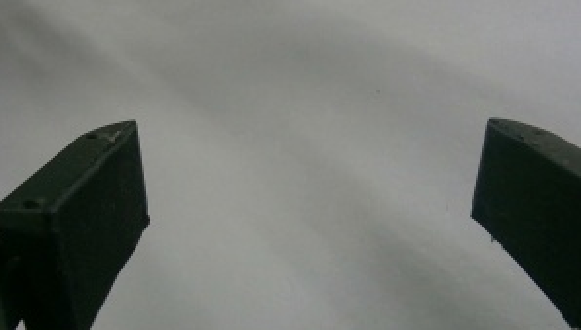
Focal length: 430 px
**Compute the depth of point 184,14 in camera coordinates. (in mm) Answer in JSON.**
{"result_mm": 242}

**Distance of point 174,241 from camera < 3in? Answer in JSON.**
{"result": false}

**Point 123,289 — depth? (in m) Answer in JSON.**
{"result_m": 0.164}

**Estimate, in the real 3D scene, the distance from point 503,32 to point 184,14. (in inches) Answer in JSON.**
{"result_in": 6.6}

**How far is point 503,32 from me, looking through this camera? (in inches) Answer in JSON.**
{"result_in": 7.2}

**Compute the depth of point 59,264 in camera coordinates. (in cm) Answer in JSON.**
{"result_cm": 6.5}

